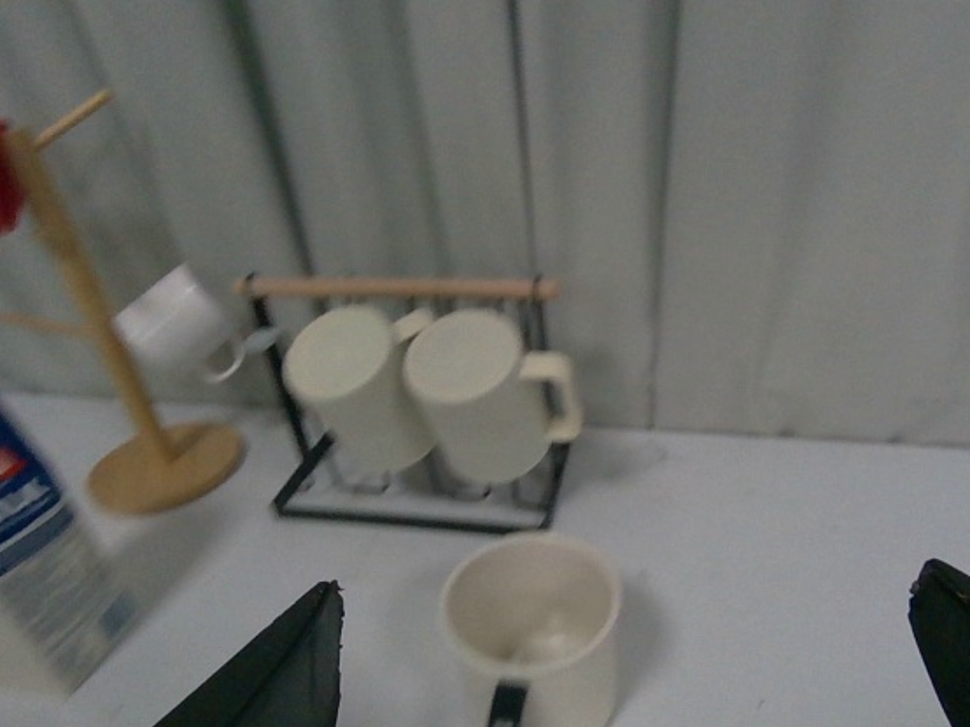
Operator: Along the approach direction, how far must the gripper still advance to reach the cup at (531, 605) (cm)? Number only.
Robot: 24.0
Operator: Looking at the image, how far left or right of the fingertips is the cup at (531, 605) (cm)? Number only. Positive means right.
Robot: -1.5
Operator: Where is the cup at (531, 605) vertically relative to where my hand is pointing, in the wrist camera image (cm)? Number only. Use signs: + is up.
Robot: -23.8
